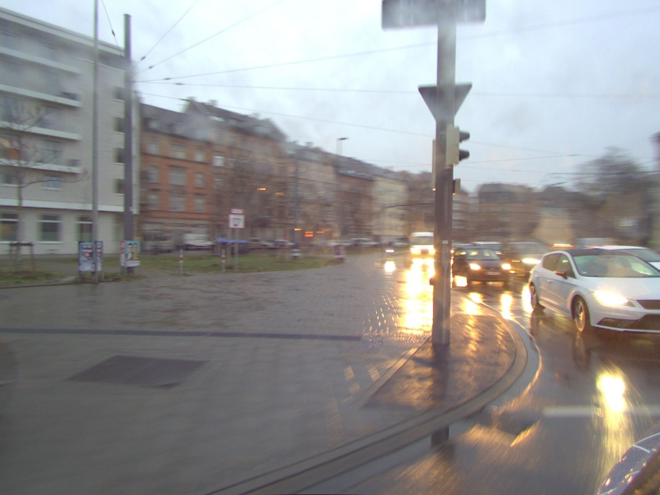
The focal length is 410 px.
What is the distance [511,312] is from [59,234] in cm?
3730

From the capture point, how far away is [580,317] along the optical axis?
771 centimetres

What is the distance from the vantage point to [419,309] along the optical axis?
9.04m

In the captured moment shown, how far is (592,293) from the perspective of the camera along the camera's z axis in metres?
7.22

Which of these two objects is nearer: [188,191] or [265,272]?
[265,272]

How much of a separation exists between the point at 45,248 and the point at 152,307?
3239 centimetres

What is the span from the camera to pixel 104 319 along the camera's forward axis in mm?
7163

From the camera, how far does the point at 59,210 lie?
3438 cm

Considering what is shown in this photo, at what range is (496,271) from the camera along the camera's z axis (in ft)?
52.1

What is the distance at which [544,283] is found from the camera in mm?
9473

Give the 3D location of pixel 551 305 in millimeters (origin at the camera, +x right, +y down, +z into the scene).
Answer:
(4785, 1194, 9053)

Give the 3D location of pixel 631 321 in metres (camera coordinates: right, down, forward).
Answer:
(4.78, 1.14, 6.69)

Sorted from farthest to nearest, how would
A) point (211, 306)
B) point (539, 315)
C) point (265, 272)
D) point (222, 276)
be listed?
1. point (265, 272)
2. point (222, 276)
3. point (539, 315)
4. point (211, 306)

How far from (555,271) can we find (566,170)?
88.1 ft

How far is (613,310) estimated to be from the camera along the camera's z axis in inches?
269

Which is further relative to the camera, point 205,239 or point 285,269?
point 205,239

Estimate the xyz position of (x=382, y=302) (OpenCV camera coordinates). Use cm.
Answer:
(125, 126, 986)

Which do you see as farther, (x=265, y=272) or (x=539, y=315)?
(x=265, y=272)

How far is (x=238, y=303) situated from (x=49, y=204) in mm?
32590

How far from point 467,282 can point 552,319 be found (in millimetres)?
7806

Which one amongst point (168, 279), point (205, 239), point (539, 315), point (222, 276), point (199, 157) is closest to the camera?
point (539, 315)

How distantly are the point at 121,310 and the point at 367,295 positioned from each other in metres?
5.82

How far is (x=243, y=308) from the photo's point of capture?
853 centimetres
